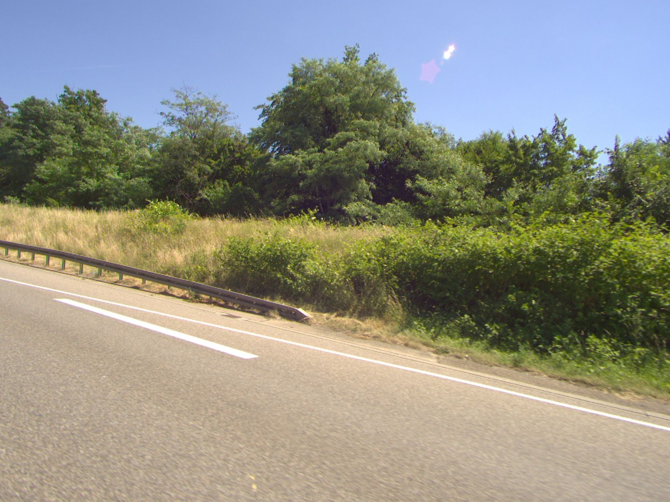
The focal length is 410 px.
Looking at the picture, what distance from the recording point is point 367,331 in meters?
9.89

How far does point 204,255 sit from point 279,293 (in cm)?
485

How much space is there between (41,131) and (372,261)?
53.4 metres

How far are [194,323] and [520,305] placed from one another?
24.1ft

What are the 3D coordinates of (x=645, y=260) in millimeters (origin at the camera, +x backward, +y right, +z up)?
(-9568, 6992, -207)

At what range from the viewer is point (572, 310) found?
1041 centimetres

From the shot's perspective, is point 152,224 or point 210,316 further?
point 152,224

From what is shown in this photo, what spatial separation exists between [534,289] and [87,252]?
61.7 feet

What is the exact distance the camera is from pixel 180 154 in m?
37.5

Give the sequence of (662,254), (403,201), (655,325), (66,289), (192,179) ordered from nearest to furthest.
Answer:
(655,325)
(662,254)
(66,289)
(403,201)
(192,179)

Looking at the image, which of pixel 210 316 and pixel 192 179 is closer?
pixel 210 316

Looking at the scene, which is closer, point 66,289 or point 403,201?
point 66,289

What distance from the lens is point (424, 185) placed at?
84.4 feet

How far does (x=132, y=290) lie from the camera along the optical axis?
525 inches

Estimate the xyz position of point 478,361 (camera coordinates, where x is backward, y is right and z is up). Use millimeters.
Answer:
(-8259, 2847, -2115)

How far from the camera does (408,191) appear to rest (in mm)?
32118

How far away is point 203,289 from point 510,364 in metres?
8.66

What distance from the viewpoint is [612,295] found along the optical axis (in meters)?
9.29

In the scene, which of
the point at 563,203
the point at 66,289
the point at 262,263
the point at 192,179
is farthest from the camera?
the point at 192,179

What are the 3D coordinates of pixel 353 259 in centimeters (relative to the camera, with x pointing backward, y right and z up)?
(-1270, 56, -26)

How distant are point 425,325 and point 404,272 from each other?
2238mm

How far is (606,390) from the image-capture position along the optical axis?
7.23 metres

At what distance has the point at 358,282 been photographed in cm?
1269
